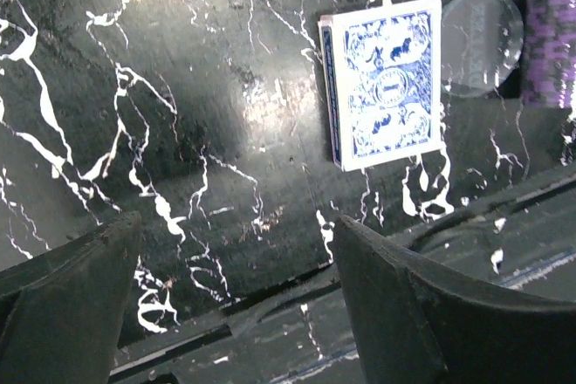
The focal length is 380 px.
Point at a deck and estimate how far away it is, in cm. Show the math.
Pixel: (384, 83)
Opposite edges: (378, 7), (395, 159)
Size in pixels = sqrt((395 - 378)^2 + (159 - 7)^2) = 153 px
Real size ≈ 9.0 cm
Depth = focal length * real size / size in pixels = 380 * 9.0 / 153 = 22.4 cm
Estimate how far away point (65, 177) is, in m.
0.22
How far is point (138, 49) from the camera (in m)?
0.21
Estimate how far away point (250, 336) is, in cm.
29.1
